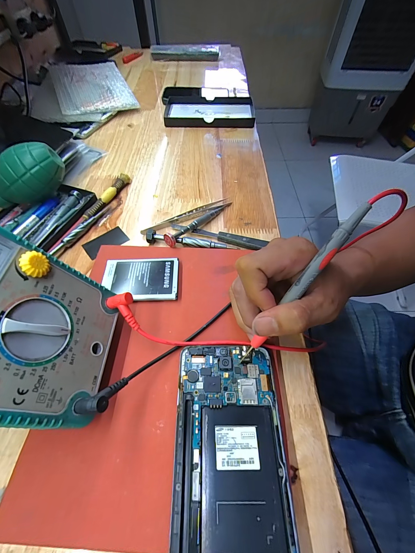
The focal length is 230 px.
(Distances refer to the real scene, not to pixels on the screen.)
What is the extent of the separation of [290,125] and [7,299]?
2467mm

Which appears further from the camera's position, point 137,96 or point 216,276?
point 137,96

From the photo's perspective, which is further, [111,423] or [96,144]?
[96,144]

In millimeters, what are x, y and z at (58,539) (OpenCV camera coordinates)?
(-94, 165, 141)

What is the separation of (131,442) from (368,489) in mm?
284

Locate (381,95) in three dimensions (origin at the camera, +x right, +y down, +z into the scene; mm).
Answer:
(1203, -1250, 1648)

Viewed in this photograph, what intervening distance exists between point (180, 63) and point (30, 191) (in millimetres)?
683

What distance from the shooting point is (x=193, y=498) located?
5.78 inches

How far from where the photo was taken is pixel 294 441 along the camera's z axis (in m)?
0.177

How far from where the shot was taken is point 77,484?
0.508 feet

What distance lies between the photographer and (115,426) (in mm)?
175

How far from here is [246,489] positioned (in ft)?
0.505

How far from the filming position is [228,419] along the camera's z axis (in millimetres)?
176

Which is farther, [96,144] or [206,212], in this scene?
[96,144]

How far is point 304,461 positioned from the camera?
0.170 meters

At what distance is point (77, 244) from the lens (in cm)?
28.9

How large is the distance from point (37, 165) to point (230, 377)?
314 mm

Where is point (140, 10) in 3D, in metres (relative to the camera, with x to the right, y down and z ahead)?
(-0.237, -0.934, 0.828)

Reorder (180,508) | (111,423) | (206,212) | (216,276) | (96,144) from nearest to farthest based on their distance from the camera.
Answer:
(180,508) → (111,423) → (216,276) → (206,212) → (96,144)

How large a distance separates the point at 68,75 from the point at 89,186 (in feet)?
1.223

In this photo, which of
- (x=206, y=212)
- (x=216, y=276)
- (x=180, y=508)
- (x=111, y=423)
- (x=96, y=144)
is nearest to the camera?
(x=180, y=508)

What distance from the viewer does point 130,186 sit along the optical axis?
355 mm

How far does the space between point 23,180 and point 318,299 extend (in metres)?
0.337
